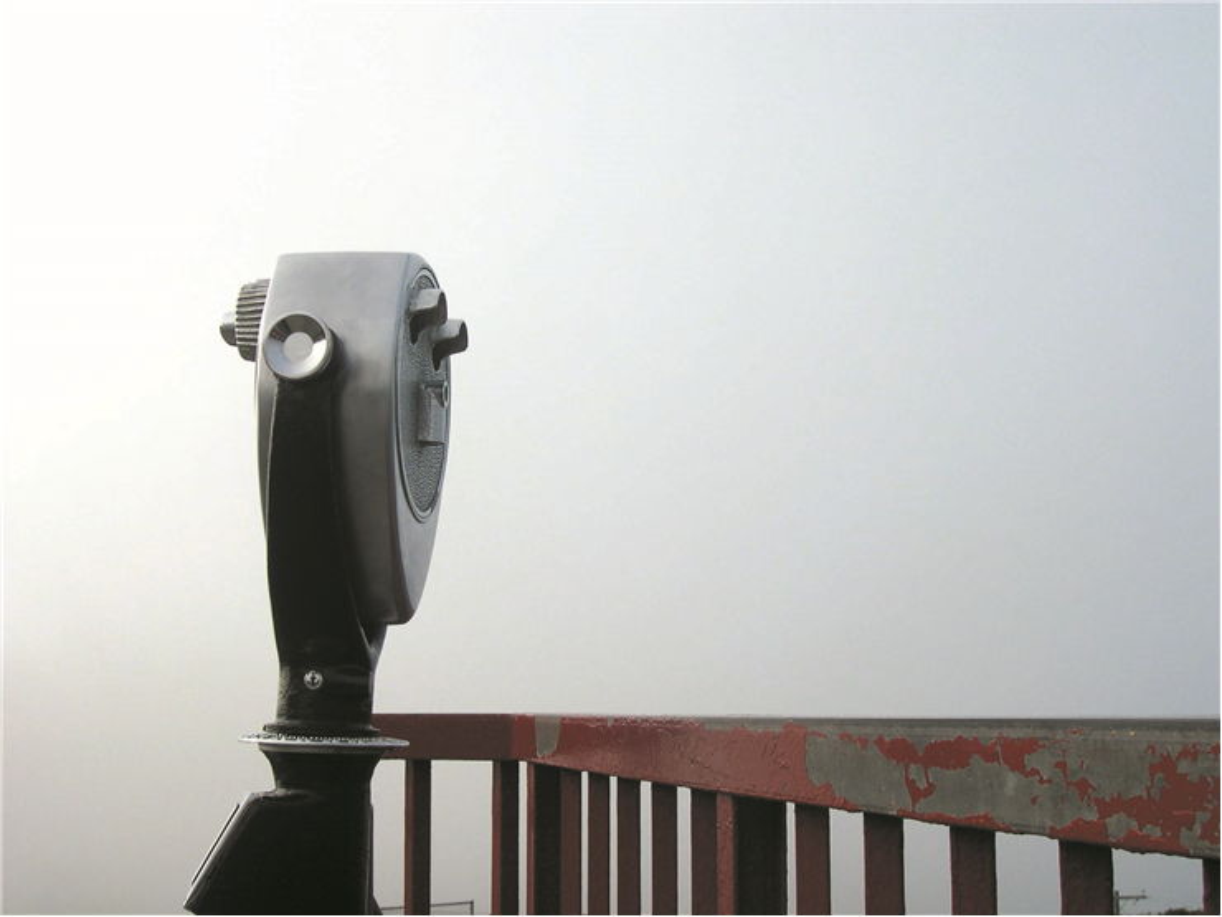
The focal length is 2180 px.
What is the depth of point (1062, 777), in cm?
214.4
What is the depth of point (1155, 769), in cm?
204.3
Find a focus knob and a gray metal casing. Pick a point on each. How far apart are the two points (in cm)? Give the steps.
Focus knob: pixel (246, 319), depth ≈ 287.7 cm
Gray metal casing: pixel (362, 415), depth ≈ 275.5 cm
Offset across the image ≈ 21.1 cm
Depth offset = 287.7 − 275.5 = 12.2 cm
Distance = √(offset across the image² + depth offset²) = √(21.1² + 12.2²) = 24.4 cm
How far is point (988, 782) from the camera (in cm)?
224.5
